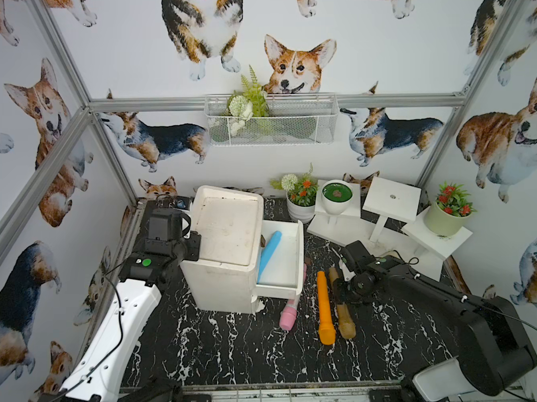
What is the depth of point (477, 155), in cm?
94.3
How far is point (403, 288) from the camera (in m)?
0.586
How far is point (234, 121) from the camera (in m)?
0.864
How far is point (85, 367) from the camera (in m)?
0.411
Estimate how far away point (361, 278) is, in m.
0.678
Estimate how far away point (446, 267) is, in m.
1.081
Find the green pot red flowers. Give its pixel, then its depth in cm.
(444, 217), 84.5 cm
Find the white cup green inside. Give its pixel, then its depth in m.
(336, 195), 0.925 m
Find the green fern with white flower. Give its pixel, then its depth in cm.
(241, 110), 83.5 cm
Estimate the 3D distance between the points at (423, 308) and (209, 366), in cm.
57.7
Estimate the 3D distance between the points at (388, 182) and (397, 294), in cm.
47.3
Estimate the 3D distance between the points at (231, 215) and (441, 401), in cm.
73.5
